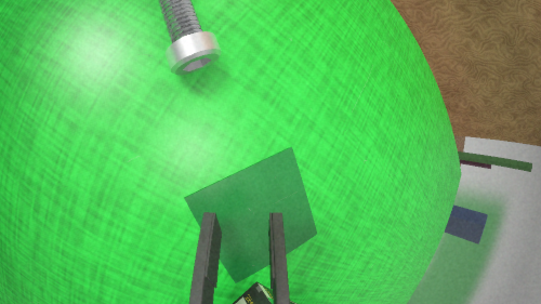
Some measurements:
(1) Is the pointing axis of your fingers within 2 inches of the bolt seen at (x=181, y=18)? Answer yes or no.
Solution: no
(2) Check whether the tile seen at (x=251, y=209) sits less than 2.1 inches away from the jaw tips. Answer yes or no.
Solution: yes
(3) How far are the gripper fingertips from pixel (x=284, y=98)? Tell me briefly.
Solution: Something like 3.6 inches.
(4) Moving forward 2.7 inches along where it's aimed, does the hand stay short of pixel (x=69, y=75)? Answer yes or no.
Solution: no
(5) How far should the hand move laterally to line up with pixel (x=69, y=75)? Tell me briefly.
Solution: 4.5 inches left, more or less.
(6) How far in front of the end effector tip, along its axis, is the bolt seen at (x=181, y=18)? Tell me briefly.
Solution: 2.2 inches from the fingertips.
